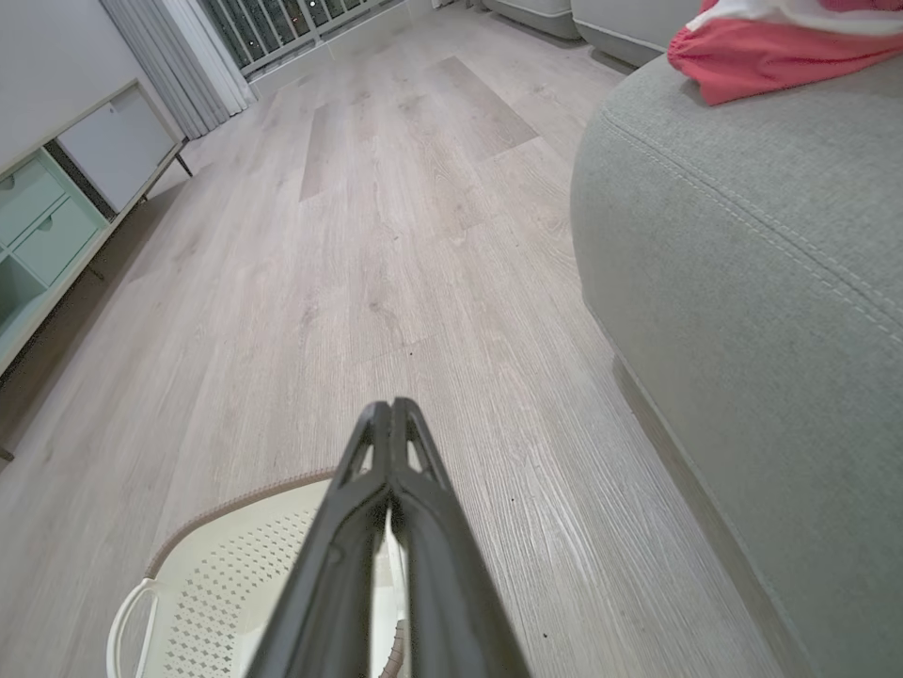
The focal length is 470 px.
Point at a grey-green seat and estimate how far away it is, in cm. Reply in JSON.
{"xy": [784, 210], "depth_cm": 24.2}
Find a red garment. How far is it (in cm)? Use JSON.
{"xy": [746, 57], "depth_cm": 28.5}
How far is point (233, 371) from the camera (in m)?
1.041
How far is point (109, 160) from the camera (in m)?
1.951
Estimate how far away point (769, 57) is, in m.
0.277
